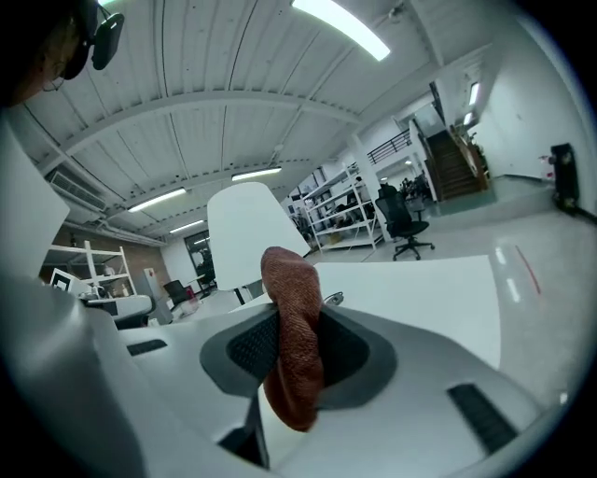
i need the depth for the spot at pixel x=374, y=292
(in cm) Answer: 37.4 cm
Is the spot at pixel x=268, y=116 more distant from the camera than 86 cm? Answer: Yes
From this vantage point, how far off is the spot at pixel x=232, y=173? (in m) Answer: 3.018 m
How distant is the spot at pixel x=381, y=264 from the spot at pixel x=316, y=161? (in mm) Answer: 4098 mm
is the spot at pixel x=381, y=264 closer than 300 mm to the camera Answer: No
